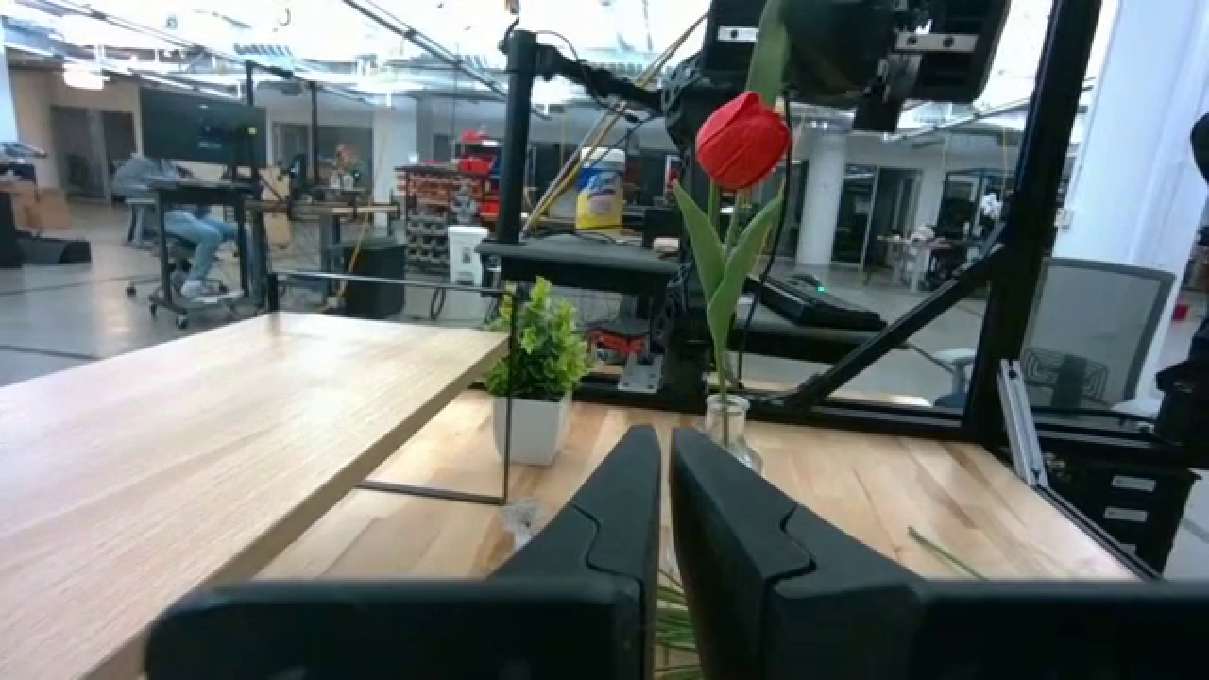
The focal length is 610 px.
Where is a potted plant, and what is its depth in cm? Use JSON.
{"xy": [552, 346], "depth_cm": 59.4}
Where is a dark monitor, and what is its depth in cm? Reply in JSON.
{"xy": [199, 129], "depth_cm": 337.6}
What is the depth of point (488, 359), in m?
0.43
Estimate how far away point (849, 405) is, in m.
0.81
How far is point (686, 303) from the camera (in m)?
0.78
